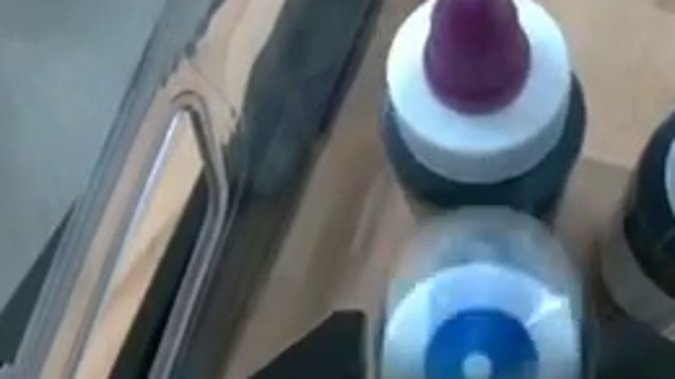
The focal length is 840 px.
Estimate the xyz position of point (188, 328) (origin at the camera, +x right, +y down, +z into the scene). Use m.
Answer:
(-0.037, 0.036, 0.219)

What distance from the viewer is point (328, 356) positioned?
8.9 centimetres

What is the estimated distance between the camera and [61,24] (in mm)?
1073

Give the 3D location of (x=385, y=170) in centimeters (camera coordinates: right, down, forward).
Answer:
(1.3, -0.5, 22.3)

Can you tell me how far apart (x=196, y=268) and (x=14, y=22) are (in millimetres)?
969

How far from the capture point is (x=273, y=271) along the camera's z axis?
0.728 feet

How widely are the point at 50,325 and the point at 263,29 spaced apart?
0.319ft

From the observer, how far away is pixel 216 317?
22.0cm

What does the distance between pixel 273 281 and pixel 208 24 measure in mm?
75

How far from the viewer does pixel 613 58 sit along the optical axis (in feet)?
0.719

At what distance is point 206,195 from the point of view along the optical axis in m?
0.224

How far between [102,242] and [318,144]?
63mm

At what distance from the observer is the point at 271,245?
0.732 feet

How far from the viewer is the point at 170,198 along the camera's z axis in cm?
22.8

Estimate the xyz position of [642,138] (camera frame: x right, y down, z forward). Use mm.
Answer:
(79, -13, 212)

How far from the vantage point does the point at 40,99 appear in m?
1.057

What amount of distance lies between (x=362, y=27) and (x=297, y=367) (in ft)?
0.525
